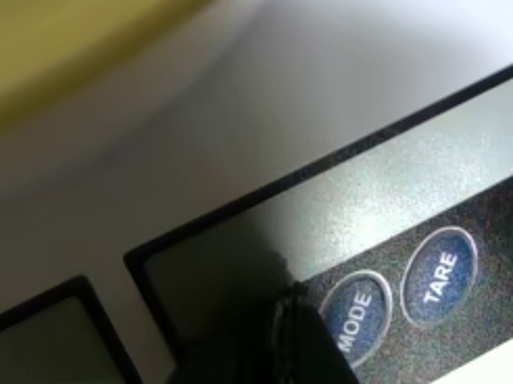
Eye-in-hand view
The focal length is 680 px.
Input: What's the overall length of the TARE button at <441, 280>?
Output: about 1.5 centimeters
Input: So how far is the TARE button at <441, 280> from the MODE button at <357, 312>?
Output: about 1.3 centimeters
